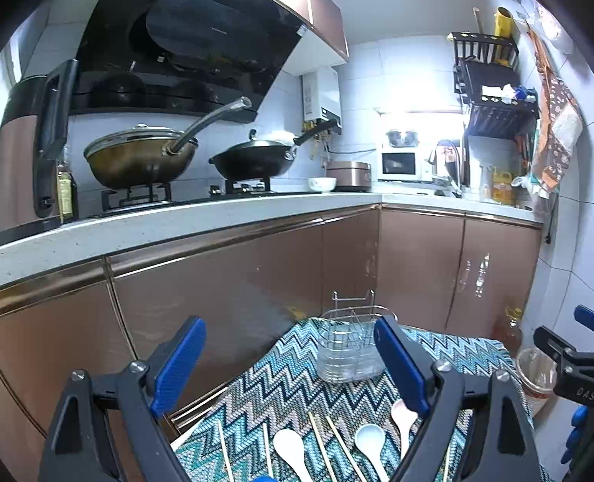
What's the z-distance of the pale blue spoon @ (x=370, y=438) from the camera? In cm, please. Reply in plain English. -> Roughly 24.5 centimetres from the viewpoint.
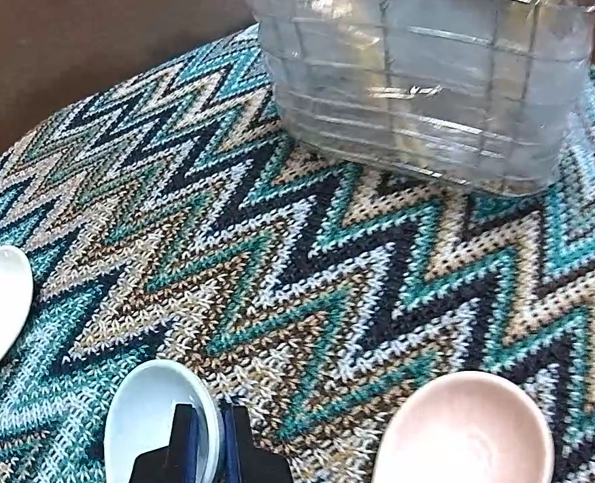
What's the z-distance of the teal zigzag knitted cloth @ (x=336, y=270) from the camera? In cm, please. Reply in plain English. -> Roughly 17.5 centimetres from the viewpoint.
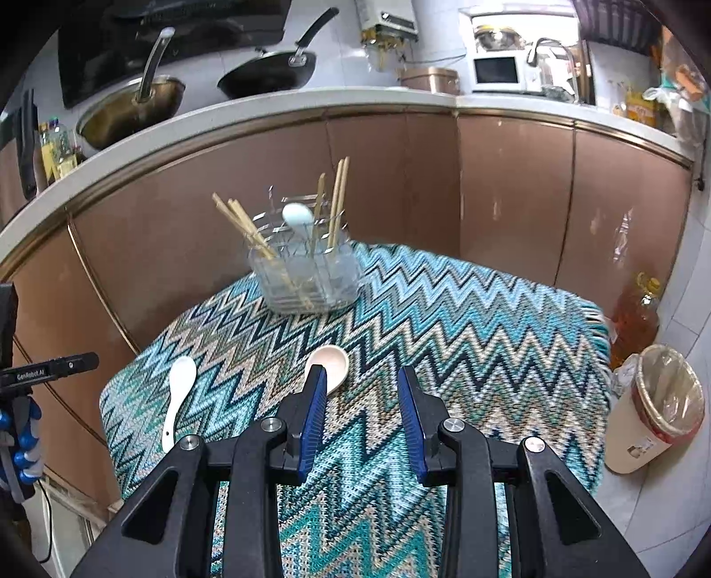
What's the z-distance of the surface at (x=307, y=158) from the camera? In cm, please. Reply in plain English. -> Roughly 52.6 centimetres from the viewpoint.
